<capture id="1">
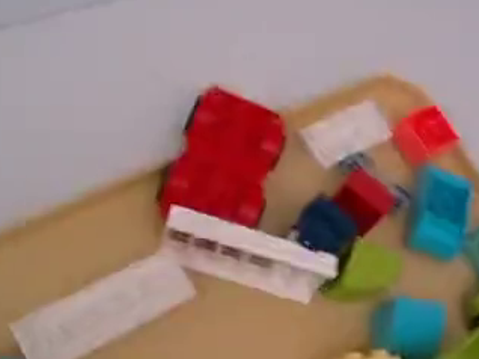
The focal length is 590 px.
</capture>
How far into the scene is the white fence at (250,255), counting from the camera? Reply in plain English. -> From the lens, the white fence at (250,255) is about 0.336 m away.
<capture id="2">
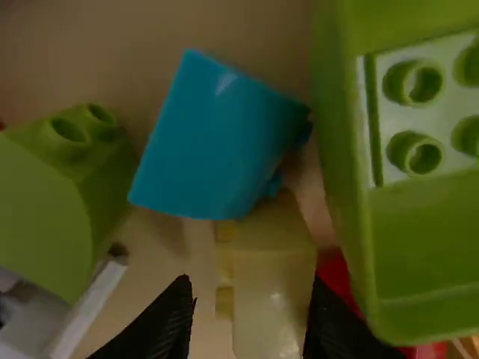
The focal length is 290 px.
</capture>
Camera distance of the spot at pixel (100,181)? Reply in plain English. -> The z-distance from the camera to the spot at pixel (100,181) is 0.069 m.
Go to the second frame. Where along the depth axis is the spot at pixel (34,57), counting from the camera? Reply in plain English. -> The spot at pixel (34,57) sits 0.078 m from the camera.
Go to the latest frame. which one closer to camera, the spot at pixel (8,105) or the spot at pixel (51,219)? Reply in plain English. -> Of the spot at pixel (8,105) and the spot at pixel (51,219), nearest the camera position is the spot at pixel (51,219).
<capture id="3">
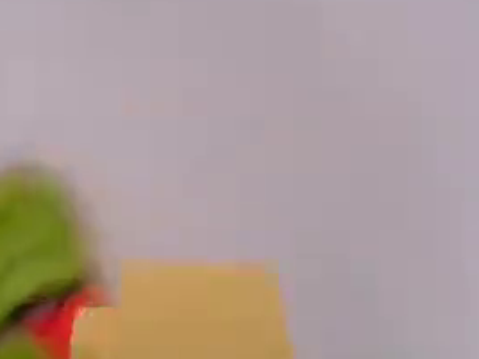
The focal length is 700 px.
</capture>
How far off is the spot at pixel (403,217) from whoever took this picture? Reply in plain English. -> The distance between the lens and the spot at pixel (403,217) is 0.285 m.
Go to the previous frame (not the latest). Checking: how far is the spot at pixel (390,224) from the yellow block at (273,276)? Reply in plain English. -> Going straight from the spot at pixel (390,224) to the yellow block at (273,276) covers 0.029 m.
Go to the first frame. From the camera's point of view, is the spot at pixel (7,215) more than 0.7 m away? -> no
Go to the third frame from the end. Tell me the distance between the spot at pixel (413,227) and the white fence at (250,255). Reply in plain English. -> In the real scene, the spot at pixel (413,227) and the white fence at (250,255) are separated by 0.116 m, point to point.
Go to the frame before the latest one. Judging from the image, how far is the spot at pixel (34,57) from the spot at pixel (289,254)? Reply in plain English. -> The distance separating the spot at pixel (34,57) and the spot at pixel (289,254) is roughly 0.085 m.
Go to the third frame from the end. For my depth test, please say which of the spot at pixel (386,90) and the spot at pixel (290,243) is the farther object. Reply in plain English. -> Seen from the camera, of the spot at pixel (386,90) and the spot at pixel (290,243) the further one is the spot at pixel (386,90).
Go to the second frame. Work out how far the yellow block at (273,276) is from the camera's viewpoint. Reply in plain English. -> The yellow block at (273,276) sits 0.071 m from the camera.
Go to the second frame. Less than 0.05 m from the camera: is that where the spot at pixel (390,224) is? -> no
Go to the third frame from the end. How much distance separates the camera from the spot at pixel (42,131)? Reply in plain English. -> Looking through the camera, the spot at pixel (42,131) is about 0.373 m away.
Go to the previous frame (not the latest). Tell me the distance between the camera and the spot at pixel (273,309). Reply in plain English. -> The spot at pixel (273,309) lies at roughly 0.075 m from the camera.
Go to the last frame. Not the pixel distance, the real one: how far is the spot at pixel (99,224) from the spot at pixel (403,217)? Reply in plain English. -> The actual distance between the spot at pixel (99,224) and the spot at pixel (403,217) is close to 0.132 m.
